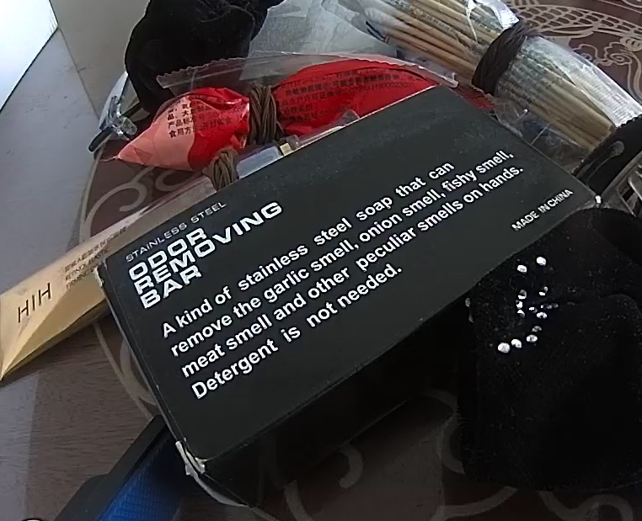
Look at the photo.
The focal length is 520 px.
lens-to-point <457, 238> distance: 10.4 centimetres
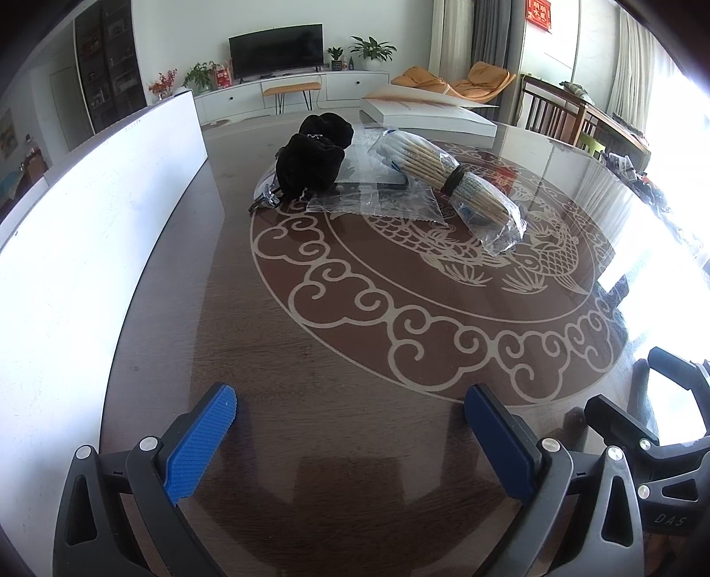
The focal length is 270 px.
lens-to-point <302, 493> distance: 9.2 centimetres
